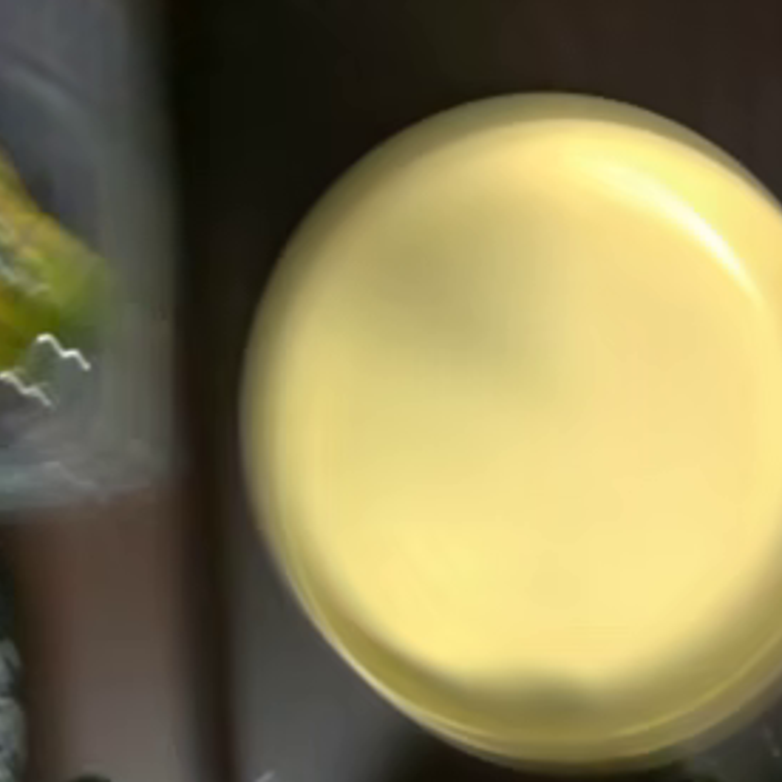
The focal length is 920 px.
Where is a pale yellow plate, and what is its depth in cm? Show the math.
Position in the image: (556, 392)
Endpoints: (556, 97), (556, 763)
Size in the image = 763 - 97 = 666 px
True size ≈ 20.3 cm
Distance from the camera = focal length × true size / size in the image = 920 × 20.3 / 666 = 28.0 cm
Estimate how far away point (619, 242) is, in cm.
28.1
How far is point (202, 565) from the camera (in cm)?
26.3
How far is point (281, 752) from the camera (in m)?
0.268
